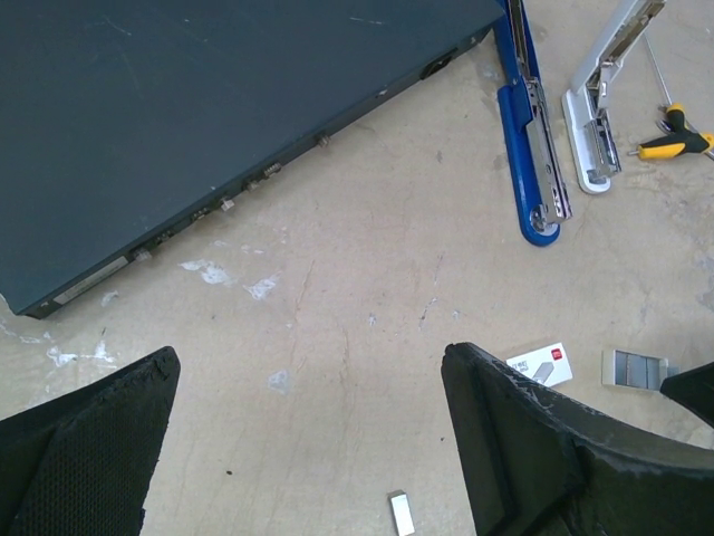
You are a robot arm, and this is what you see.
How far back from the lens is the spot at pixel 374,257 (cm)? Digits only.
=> 38.5
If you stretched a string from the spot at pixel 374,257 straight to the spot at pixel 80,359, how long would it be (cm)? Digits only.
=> 22.3
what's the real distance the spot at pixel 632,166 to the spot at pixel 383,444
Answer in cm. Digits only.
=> 36.1
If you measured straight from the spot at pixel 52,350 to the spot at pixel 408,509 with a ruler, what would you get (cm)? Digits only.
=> 27.1
